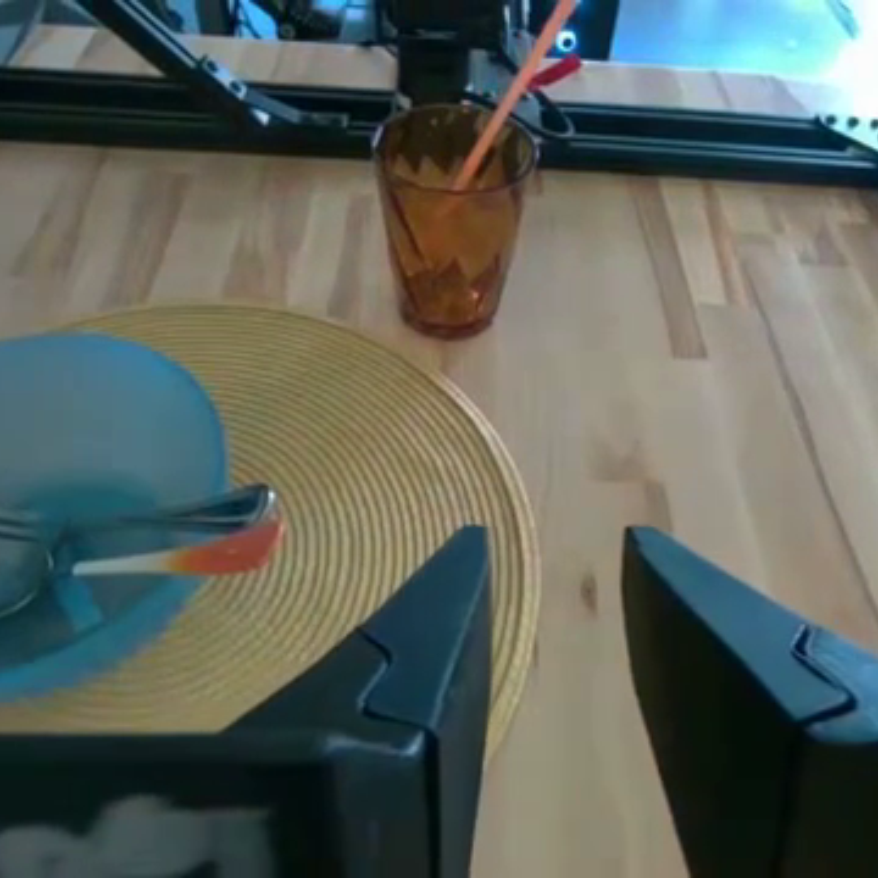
> Planning a pinch grasp on the amber cup: how wide is it?
0.075m
